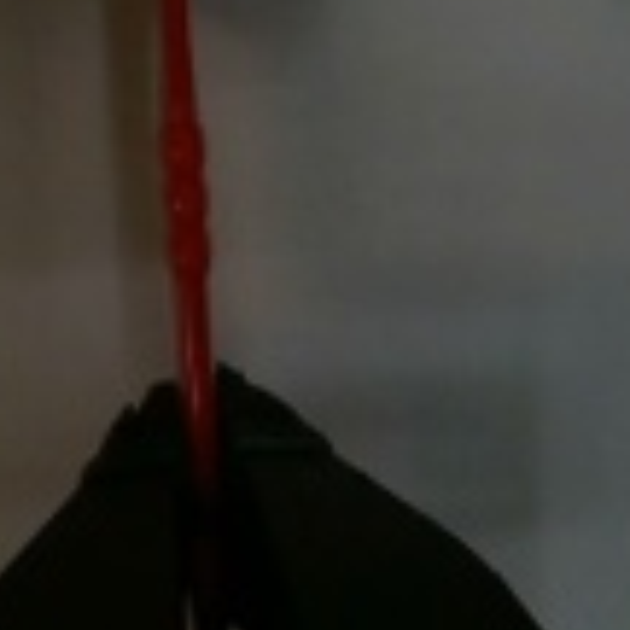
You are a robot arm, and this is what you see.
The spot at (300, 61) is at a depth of 143 mm.
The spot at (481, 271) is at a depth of 149 mm.
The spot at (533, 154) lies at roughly 146 mm from the camera.
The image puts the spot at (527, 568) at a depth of 157 mm.
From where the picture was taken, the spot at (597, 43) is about 143 mm away.
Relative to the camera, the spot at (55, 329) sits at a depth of 150 mm.
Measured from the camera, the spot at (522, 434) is 153 mm away.
